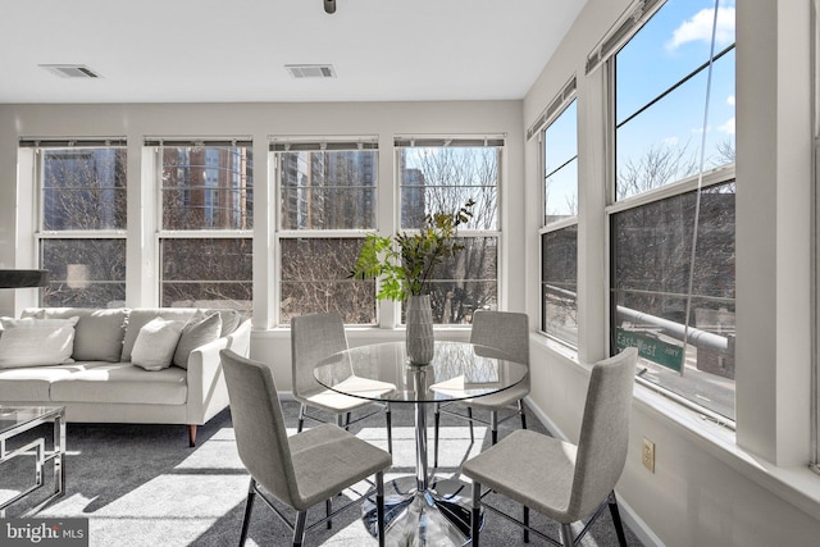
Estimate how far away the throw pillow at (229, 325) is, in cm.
329.5
